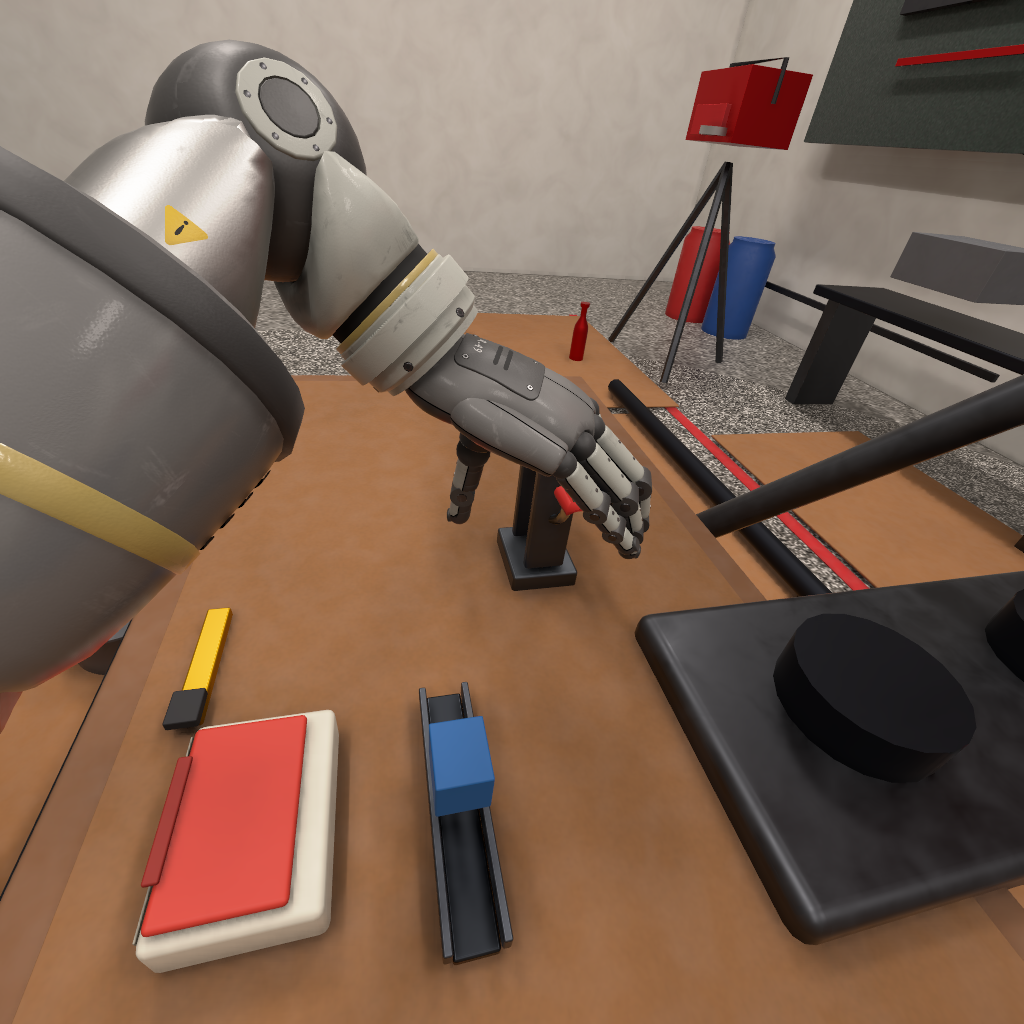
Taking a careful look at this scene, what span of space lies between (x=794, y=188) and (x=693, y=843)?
5978 mm

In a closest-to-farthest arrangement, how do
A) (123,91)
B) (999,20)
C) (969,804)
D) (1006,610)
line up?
(969,804)
(1006,610)
(999,20)
(123,91)

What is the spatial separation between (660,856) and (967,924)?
0.279 m

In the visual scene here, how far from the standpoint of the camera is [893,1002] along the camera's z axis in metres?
0.414

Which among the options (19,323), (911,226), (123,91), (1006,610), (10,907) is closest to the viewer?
(19,323)

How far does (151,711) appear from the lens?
0.551 metres

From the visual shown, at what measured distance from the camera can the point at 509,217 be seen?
588.4 cm

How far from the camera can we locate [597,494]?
23.2cm

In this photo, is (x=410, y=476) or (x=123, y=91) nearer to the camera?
(x=410, y=476)

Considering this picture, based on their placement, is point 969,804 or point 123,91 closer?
point 969,804

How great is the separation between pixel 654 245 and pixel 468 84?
2.774m

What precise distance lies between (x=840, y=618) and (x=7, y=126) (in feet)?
23.849

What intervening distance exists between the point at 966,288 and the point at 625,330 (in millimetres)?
2681

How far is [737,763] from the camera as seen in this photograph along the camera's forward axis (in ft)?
1.731

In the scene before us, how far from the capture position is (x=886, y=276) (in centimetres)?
395.7

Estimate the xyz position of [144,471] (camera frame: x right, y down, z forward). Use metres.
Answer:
(-0.089, -0.010, 0.123)

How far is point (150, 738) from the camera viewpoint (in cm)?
52.7

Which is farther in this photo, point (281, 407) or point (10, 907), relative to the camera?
point (10, 907)

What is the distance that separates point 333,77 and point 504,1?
1.768 meters

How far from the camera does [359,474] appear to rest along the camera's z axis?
955 millimetres

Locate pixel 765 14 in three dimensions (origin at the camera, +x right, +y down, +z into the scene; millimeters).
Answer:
(2495, -4896, 4986)

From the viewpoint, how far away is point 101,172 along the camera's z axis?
0.458 ft

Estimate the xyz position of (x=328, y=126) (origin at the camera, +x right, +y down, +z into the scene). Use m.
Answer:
(-0.062, -0.129, 0.170)
